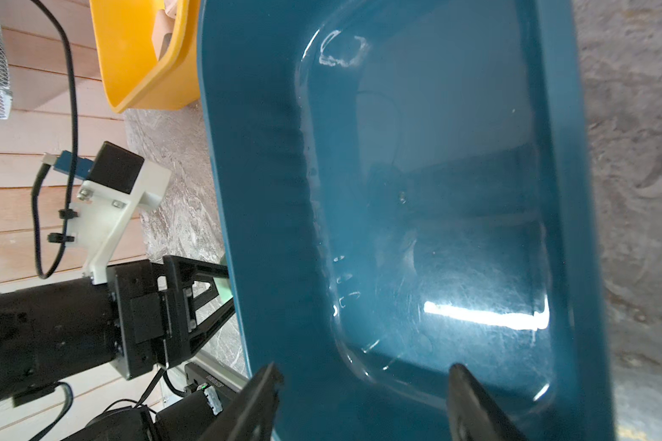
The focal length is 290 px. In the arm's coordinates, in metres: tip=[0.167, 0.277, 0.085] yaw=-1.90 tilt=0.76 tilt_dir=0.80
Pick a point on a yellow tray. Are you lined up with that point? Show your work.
Yellow tray: pixel (143, 82)
Where the gripper would land if it went straight down: (459, 305)
Error right in the image ≈ -0.231 m
Error up in the image ≈ 0.127 m
Image right, in the arm's axes = (cos(yaw), sin(yaw)) = (cos(-1.90), sin(-1.90)) = (-0.323, -0.946)
Image up, in the arm's axes = (-sin(yaw), cos(yaw)) = (0.946, -0.323)
Move = error right × image right + error up × image up = -0.231 × (-0.323, -0.946) + 0.127 × (0.946, -0.323) = (0.195, 0.178) m
Goal = tip + move = (0.167, 0.277) + (0.195, 0.178) = (0.362, 0.455) m
Distance to move = √(0.195² + 0.178²) = 0.264 m
Lined up (within 0.02 m)? 0.264 ≥ 0.02, so no
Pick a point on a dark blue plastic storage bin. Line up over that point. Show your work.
Dark blue plastic storage bin: pixel (393, 88)
Where the gripper would land if it went straight down: (459, 305)
Error right in the image ≈ -0.043 m
Error up in the image ≈ 0.107 m
Image right, in the arm's axes = (cos(yaw), sin(yaw)) = (cos(-1.90), sin(-1.90)) = (-0.323, -0.946)
Image up, in the arm's axes = (-sin(yaw), cos(yaw)) = (0.946, -0.323)
Move = error right × image right + error up × image up = -0.043 × (-0.323, -0.946) + 0.107 × (0.946, -0.323) = (0.115, 0.006) m
Goal = tip + move = (0.167, 0.277) + (0.115, 0.006) = (0.282, 0.283) m
Distance to move = √(0.115² + 0.006²) = 0.115 m
Already lined up (within 0.02 m)? 0.115 ≥ 0.02, so no
